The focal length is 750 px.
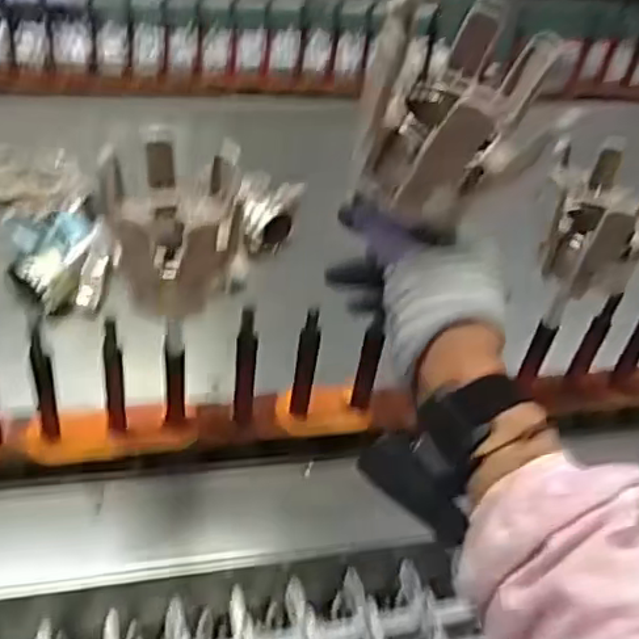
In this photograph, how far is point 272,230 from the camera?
0.850 meters

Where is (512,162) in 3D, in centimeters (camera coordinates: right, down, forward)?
(9.9, -8.1, 38.4)

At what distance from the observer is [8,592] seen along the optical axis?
578mm

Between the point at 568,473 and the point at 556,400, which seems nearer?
the point at 568,473

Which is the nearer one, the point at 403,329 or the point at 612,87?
the point at 403,329

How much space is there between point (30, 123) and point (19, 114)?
2.0cm

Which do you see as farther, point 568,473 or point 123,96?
point 123,96

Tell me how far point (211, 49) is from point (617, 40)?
64.4 cm

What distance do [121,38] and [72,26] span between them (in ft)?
0.219

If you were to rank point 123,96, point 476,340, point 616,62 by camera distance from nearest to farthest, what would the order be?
point 476,340
point 123,96
point 616,62

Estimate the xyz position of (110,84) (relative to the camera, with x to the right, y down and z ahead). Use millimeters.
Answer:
(-306, -345, 1084)

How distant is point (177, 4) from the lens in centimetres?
104.1

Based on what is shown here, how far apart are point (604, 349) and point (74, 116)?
0.803 m

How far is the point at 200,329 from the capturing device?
83.0cm

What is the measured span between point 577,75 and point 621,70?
0.091 meters

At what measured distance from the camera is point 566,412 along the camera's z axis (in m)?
0.721

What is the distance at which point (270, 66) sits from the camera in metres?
1.135

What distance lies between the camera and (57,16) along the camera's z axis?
1.014 m

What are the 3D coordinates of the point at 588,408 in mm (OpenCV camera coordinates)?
(257, 85, 730)

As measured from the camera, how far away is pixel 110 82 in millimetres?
1083

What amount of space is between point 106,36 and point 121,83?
0.071 metres

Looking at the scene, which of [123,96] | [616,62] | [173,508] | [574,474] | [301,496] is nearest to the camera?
[574,474]

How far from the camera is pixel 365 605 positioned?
58.5 centimetres
